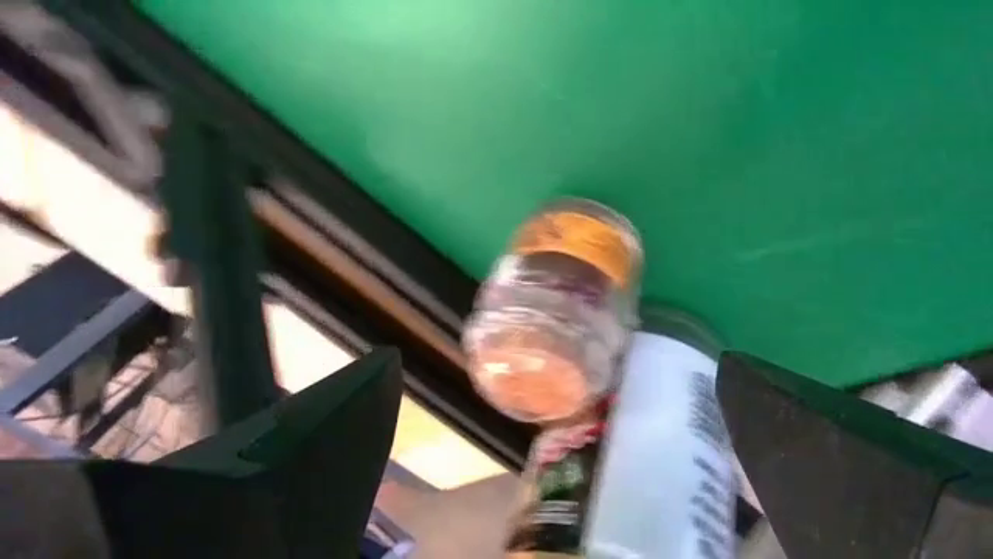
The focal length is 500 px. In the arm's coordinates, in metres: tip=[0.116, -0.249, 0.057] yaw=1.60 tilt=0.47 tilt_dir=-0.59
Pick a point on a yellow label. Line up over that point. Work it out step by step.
Yellow label: at (570, 233)
Spot straight below the gripper: (564, 315)
Offset right in the picture ≈ -0.004 m
Offset up in the picture ≈ 0.004 m
Picture right, in the arm's axes = (cos(yaw), sin(yaw)) = (cos(1.60), sin(1.60)) = (-0.029, 1.000)
Picture up, in the arm's axes = (-sin(yaw), cos(yaw)) = (-1.000, -0.029)
Move = offset right × picture right + offset up × picture up = -0.004 × (-0.029, 1.000) + 0.004 × (-1.000, -0.029) = (-0.004, -0.004) m
Goal = tip + move = (0.116, -0.249) + (-0.004, -0.004) = (0.112, -0.253) m
Length of the move = √((-0.004)² + (-0.004)²) = 0.006 m
Lined up already (within 0.02 m)? 0.006 < 0.02, so yes
